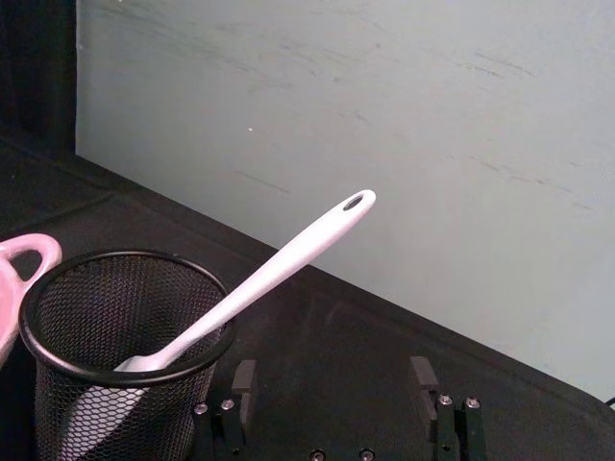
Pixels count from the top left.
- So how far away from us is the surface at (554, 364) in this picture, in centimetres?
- 70.6 centimeters.
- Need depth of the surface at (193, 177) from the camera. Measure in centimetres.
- 81.1 centimeters.
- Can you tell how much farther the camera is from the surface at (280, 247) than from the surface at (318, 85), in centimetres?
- 15.7 centimeters.
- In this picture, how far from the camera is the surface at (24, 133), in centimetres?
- 48.6 centimeters.
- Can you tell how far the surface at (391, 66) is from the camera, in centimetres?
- 60.0 centimeters.
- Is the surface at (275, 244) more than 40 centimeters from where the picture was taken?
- Yes.
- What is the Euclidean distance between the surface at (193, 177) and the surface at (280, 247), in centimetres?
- 23.9 centimeters.
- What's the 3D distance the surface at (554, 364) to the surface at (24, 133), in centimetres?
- 94.1 centimeters.
